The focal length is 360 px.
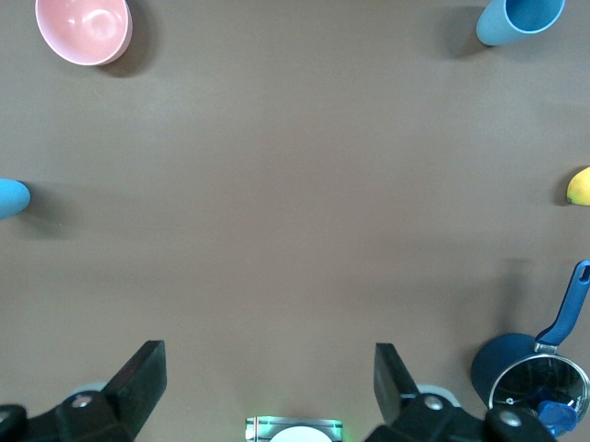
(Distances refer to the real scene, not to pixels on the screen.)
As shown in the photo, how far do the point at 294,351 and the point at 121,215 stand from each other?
0.409m

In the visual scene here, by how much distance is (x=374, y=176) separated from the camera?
612mm

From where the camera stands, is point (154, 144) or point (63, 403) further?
point (154, 144)

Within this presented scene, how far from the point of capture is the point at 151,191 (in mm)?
625

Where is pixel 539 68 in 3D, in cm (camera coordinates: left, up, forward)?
(-39.1, 24.9, 57.0)

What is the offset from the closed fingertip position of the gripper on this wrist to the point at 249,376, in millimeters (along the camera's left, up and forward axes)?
(84, -244, 538)

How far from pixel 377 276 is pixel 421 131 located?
0.871ft

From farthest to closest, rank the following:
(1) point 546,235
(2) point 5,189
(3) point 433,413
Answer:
1. (1) point 546,235
2. (2) point 5,189
3. (3) point 433,413

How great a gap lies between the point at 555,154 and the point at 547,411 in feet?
1.403

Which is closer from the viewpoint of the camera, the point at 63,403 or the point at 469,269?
the point at 63,403

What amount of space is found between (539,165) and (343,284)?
39.4 centimetres

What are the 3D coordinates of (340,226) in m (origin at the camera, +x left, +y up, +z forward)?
(-0.076, -0.008, 0.633)

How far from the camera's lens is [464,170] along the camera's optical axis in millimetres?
607

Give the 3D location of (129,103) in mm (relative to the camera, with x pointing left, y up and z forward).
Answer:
(281, 199, 594)

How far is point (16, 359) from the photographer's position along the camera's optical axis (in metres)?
0.703

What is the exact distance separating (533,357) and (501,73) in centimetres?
47.2

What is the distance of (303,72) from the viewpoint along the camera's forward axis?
578 millimetres

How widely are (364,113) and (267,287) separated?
0.351 meters

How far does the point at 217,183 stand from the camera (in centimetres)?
62.0

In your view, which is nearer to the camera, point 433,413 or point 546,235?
point 433,413

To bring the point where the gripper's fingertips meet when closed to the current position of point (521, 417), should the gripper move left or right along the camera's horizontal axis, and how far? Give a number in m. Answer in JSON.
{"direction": "right", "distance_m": 0.070}

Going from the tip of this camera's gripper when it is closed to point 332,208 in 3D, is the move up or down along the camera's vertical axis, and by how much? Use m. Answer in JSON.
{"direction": "up", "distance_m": 0.084}

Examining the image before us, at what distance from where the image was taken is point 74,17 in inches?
21.47

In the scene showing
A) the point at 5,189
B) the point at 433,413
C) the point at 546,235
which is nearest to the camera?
the point at 433,413

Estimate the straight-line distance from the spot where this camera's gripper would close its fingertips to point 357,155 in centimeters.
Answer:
48.7

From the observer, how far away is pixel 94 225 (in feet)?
2.100

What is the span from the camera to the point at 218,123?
0.598m
